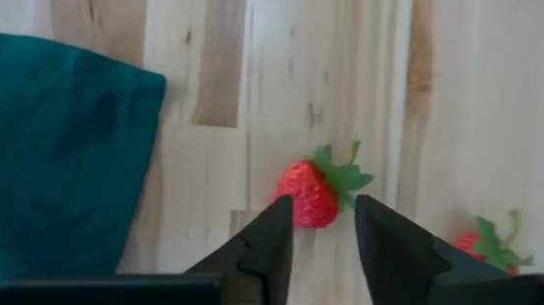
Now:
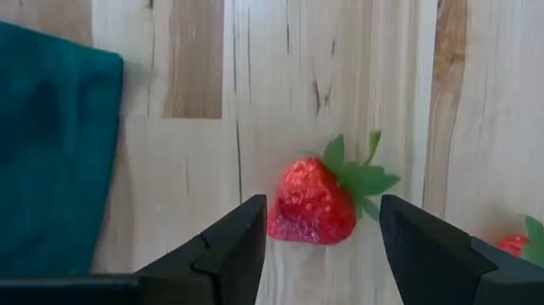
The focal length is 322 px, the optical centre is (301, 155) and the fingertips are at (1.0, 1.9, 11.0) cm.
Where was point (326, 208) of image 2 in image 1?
[316, 196]
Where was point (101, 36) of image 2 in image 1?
[150, 60]
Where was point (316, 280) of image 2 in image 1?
[306, 261]
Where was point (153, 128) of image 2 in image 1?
[183, 133]
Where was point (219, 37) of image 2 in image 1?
[238, 66]
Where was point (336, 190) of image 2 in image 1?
[324, 185]
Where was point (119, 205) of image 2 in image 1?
[151, 192]
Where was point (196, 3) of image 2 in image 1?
[222, 40]
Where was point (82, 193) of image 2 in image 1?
[124, 182]
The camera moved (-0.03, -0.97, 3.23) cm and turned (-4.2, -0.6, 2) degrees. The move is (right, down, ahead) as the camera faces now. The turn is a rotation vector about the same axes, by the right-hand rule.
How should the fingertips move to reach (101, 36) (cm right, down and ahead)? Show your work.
Match in image 1: (150, 60)
Lens distortion: small
Corrected for the turn = (150, 60) rotated by (4.2, 0.6, -2) degrees = (147, 40)
Shift in x = 147 - 101 = 46 px
Pixels from centre = 147 - 301 = -154 px
Depth = (focal length × move right - pixels from centre × move ahead) / shift = (322 × (-0.03) - (-154) × 3.23) / 46 = (-9.66 - (-497.42)) / 46 = 487.76 / 46 = 10.6 cm
Right of the camera = (x - centre x) × depth / focal length = (101 - 301) × 10.6 / 322 = -6.6 cm
Down from the camera = (y - centre y) × depth / focal length = (36 - 155) × 10.6 / 322 = -3.9 cm
From the fingertips = (right, down, depth) - fingertips = (-6.6, -3.9, 10.6) - (1.0, 1.9, 11.0) = (-7.6, -5.8, -0.4) cm
Would the fingertips close on that exact spot? no
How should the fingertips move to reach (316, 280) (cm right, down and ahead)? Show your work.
Match in image 1: (306, 261)
Lens distortion: small
Corrected for the turn = (306, 261) rotated by (4.2, 0.6, -2) degrees = (312, 235)
Shift in y = 235 - 280 = -45 px
Pixels from centre = 235 - 155 = 80 px
Depth = (focal length × move down - pixels from centre × move ahead) / shift = (322 × (-0.97) - 80 × 3.23) / (-45) = (-312.34 - 258.4) / (-45) = -570.74 / (-45) = 12.7 cm
Right of the camera = (x - centre x) × depth / focal length = (316 - 301) × 12.7 / 322 = 0.6 cm
Down from the camera = (y - centre y) × depth / focal length = (280 - 155) × 12.7 / 322 = 4.9 cm
From the fingertips = (right, down, depth) - fingertips = (0.6, 4.9, 12.7) - (1.0, 1.9, 11.0) = (-0.4, 3.0, 1.7) cm
Would the fingertips close on that exact spot? no
